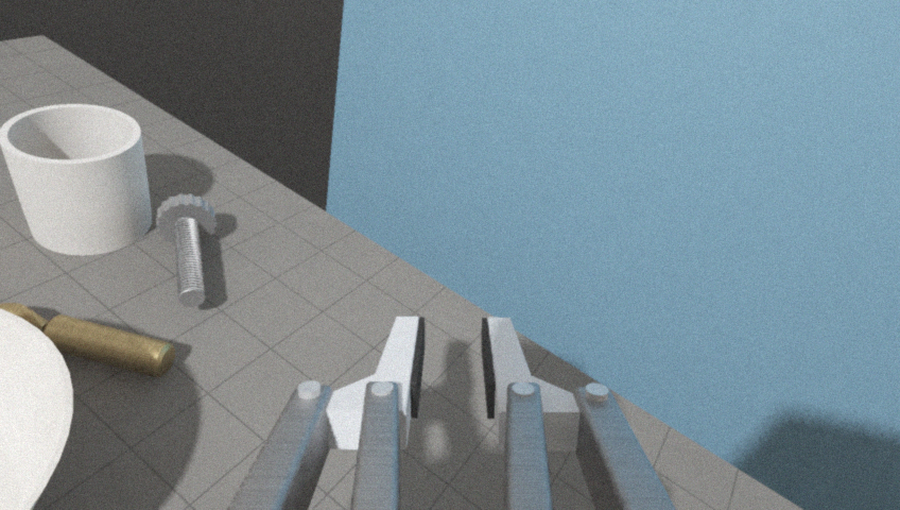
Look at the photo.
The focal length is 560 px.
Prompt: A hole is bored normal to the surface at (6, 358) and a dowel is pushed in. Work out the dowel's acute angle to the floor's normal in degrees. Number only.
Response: 65

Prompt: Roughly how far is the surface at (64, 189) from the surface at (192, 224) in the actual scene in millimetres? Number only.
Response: 47

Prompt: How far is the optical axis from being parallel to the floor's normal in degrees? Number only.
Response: 52

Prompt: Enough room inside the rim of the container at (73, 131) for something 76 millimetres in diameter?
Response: No.

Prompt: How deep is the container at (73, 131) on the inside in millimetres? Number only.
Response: 43

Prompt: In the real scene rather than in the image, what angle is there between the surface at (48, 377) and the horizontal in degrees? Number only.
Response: 65

